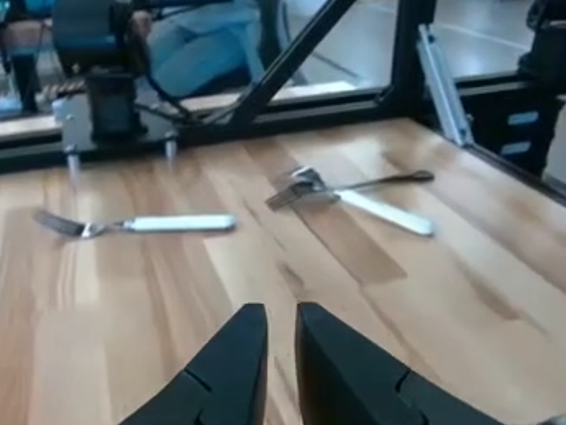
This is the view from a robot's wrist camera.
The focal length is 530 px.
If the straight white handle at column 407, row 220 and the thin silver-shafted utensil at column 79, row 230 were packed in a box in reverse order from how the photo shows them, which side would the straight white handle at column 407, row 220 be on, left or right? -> Left
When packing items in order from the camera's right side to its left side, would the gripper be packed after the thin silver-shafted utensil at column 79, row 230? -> No
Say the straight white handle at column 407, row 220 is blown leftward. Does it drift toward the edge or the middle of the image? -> The middle
